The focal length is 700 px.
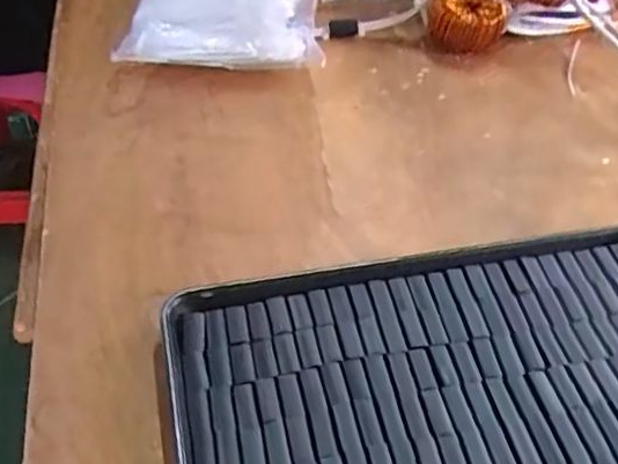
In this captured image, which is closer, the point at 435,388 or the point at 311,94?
the point at 435,388

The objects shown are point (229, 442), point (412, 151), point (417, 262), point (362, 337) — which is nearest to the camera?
point (229, 442)

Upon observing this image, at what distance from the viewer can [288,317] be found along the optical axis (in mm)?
498

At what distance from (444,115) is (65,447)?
0.460m

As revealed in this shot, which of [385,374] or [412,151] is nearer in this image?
[385,374]

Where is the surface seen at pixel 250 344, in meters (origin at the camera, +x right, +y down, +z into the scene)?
(-0.041, 0.078, 0.482)

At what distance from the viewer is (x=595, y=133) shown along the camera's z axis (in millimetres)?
681

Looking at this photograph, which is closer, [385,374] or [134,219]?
[385,374]

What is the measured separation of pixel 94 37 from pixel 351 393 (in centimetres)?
54.2

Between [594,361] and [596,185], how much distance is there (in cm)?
20.7

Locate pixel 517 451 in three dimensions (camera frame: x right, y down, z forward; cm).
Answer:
(12.9, 13.6, 43.3)

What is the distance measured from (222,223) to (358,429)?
218 millimetres

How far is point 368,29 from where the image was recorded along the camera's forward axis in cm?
77.9

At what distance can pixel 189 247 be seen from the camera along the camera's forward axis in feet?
1.850

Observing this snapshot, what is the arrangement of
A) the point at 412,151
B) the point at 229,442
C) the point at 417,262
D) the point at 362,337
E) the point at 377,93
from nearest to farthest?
the point at 229,442, the point at 362,337, the point at 417,262, the point at 412,151, the point at 377,93

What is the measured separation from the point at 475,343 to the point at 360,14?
1.412ft

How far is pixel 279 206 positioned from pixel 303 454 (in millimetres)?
226

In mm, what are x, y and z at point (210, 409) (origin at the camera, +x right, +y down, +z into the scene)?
(-64, 115, 449)

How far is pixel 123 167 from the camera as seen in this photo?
0.623 m

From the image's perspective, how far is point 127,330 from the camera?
1.644 ft

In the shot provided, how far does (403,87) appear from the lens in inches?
28.53

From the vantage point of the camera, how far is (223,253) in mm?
562

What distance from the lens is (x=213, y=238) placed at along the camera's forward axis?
1.865 ft
